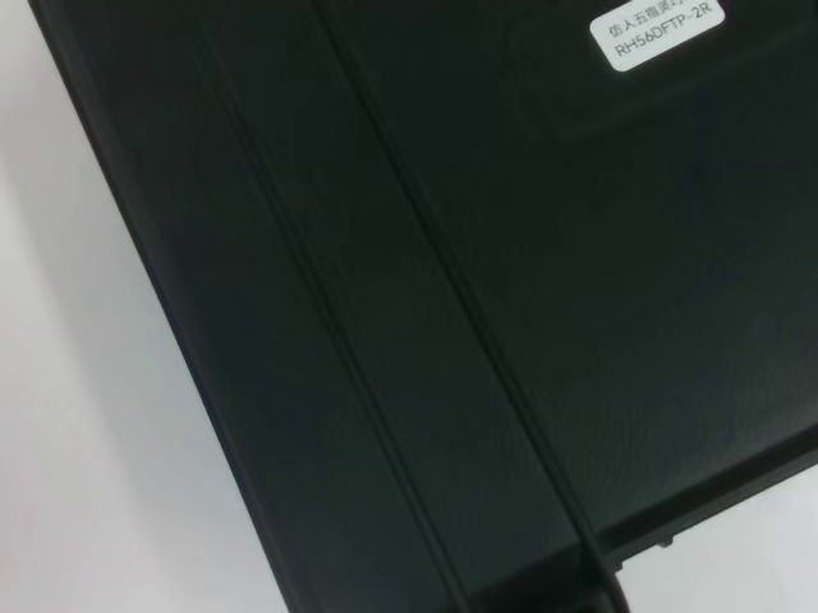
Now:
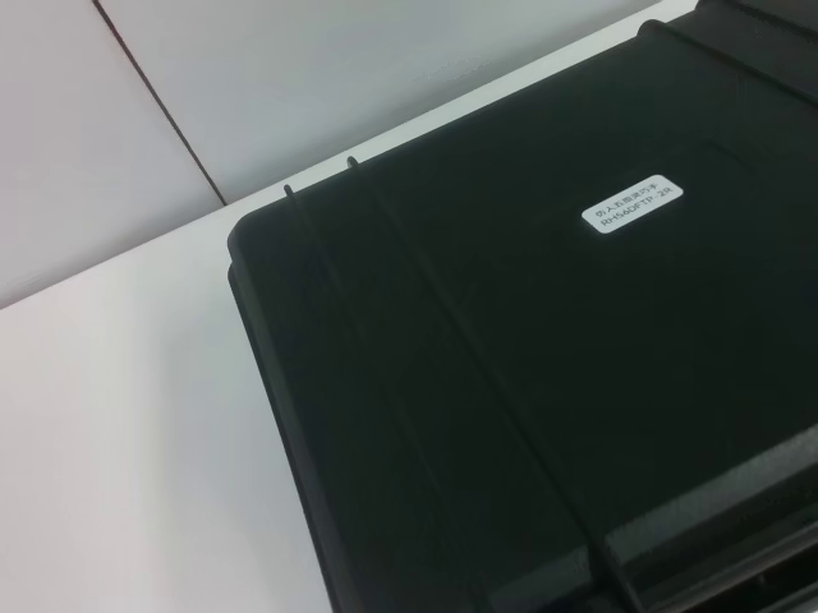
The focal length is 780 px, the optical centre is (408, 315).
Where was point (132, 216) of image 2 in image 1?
out of view
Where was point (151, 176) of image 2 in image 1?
out of view
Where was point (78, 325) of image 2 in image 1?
out of view
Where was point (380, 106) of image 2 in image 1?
out of view
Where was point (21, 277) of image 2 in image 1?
out of view
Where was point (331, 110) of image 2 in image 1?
out of view
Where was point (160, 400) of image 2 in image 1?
out of view
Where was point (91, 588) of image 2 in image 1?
out of view
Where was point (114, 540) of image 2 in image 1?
out of view
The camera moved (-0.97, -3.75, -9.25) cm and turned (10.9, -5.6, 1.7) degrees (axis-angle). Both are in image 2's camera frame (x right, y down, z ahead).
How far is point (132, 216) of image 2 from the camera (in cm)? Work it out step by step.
Match in image 1: out of view, so can't triangulate
Depth ~ 40.2 cm
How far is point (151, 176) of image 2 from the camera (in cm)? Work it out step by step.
Match in image 1: out of view, so can't triangulate
Depth ~ 38.8 cm
